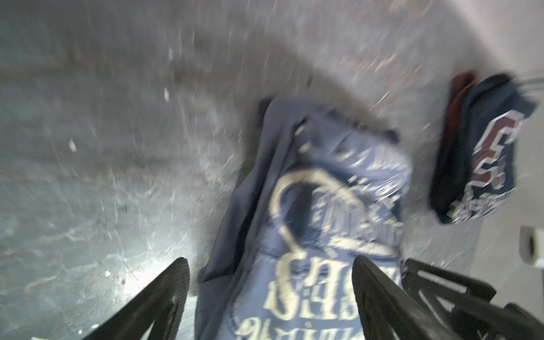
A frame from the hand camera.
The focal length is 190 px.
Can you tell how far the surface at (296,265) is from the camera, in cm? 12.6
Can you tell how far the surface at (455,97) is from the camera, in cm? 29.2
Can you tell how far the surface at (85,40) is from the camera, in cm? 10.5
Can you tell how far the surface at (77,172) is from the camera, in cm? 11.1
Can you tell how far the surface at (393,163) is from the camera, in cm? 16.3
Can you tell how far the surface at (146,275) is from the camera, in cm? 13.6
